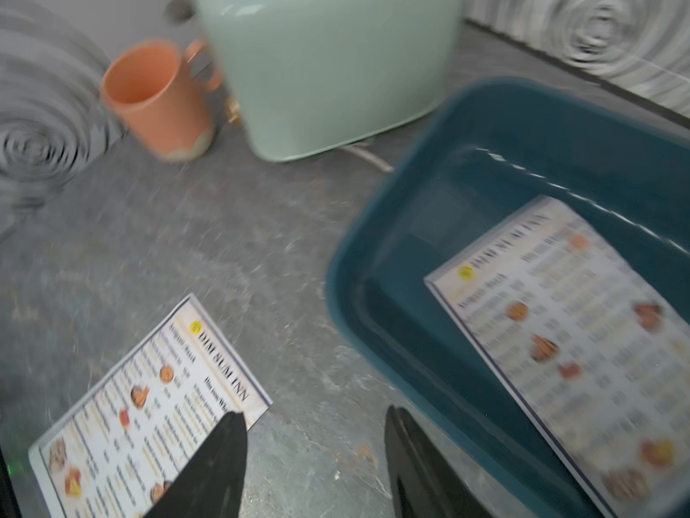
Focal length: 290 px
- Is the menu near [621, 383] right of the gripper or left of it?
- I'm going with right.
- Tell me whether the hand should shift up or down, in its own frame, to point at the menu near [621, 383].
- Shift down.
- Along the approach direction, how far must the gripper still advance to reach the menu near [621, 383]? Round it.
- 10 cm in the pointing direction.
